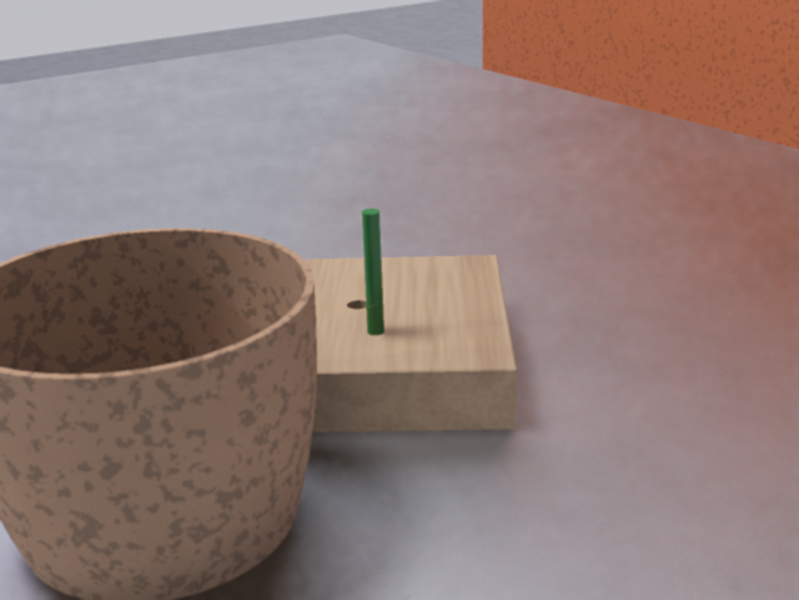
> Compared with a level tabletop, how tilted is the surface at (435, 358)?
Approx. 0 degrees
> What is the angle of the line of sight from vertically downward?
Approx. 66 degrees
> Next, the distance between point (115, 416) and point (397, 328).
Approx. 14.2 centimetres
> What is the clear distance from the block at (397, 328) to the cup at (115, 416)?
Approx. 0.9 centimetres
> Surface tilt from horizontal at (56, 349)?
Approx. 83 degrees
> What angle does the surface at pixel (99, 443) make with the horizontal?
Approx. 88 degrees
